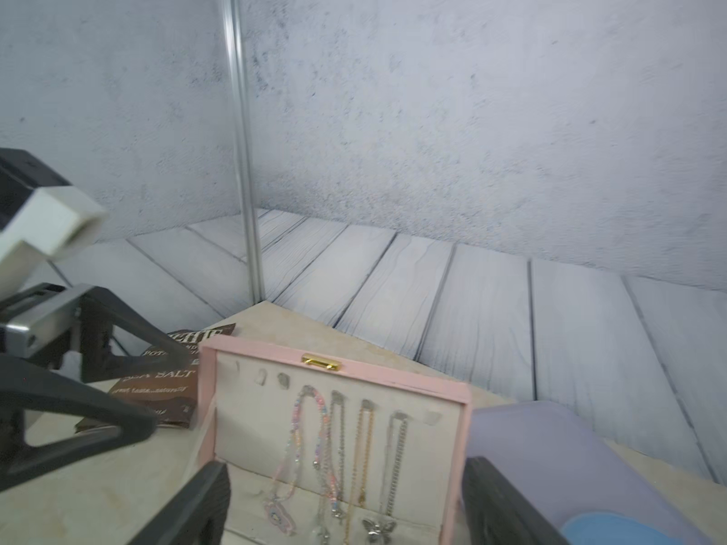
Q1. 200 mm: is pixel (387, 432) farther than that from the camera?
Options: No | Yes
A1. Yes

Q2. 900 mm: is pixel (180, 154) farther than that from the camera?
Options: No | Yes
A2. No

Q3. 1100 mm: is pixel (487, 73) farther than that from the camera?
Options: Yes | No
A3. No

